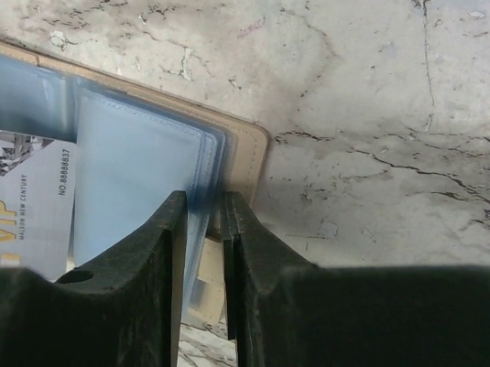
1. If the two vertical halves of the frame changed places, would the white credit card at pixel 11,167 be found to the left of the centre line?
no
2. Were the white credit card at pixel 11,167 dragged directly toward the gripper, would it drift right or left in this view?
right
